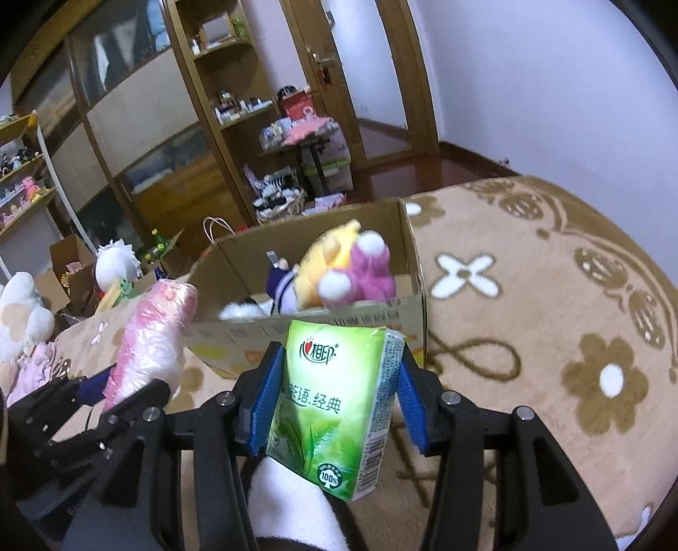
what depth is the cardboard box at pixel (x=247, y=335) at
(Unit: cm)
19.3 centimetres
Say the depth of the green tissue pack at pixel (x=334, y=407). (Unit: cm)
9.2 centimetres
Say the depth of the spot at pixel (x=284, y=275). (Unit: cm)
29.7 centimetres
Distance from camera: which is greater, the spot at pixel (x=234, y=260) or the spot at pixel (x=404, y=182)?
the spot at pixel (x=404, y=182)
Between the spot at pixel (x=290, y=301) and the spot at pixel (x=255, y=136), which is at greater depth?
the spot at pixel (x=255, y=136)
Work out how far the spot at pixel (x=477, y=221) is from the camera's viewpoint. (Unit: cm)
36.3 centimetres
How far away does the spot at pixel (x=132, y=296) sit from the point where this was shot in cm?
75.2 centimetres
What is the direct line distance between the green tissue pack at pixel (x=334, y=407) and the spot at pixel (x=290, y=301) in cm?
18.4 centimetres
